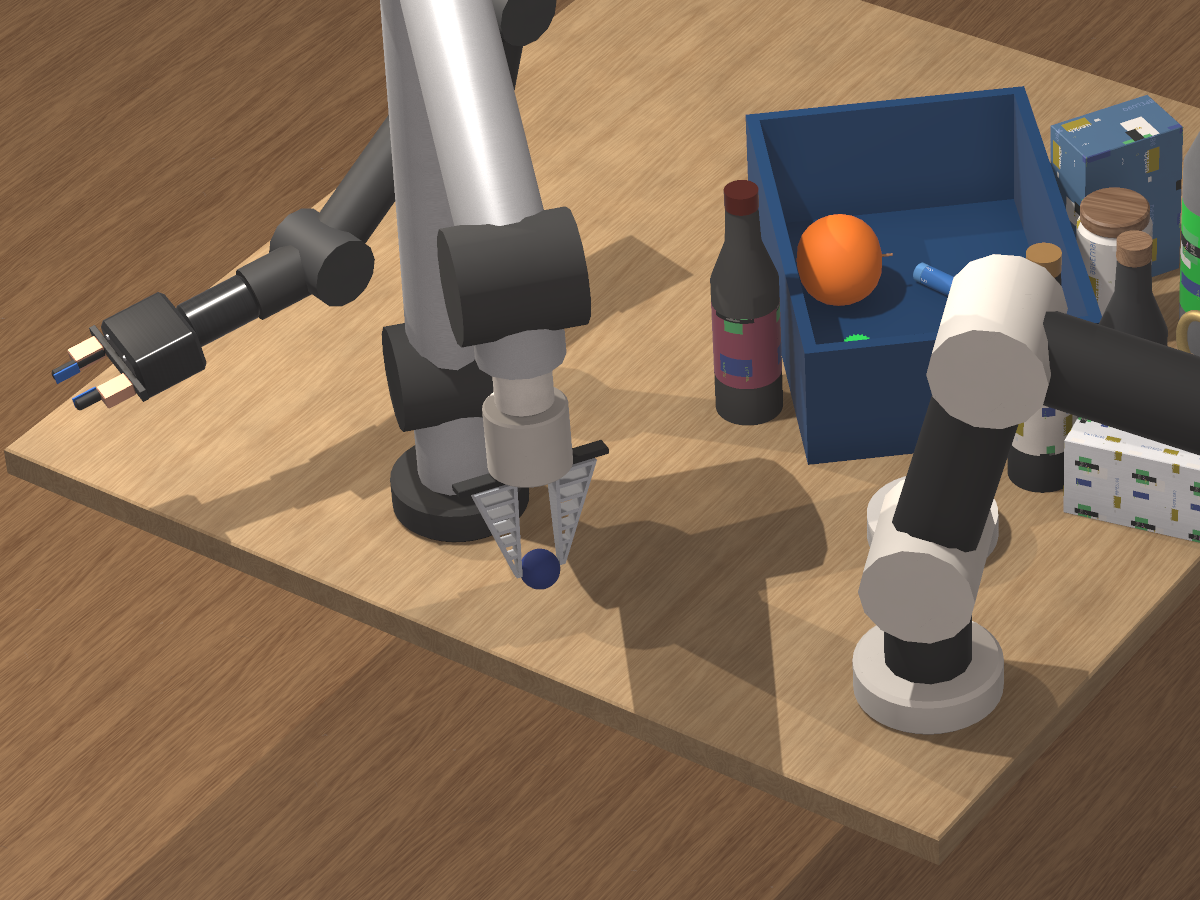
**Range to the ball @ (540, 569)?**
around 3.7 m

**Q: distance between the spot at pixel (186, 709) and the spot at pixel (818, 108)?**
around 1.1 m

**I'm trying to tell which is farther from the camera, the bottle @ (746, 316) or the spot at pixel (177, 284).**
the spot at pixel (177, 284)

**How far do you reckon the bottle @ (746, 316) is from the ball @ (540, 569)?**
around 0.5 m

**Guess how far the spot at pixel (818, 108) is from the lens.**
around 4.3 m

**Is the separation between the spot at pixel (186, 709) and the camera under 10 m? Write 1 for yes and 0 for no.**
1

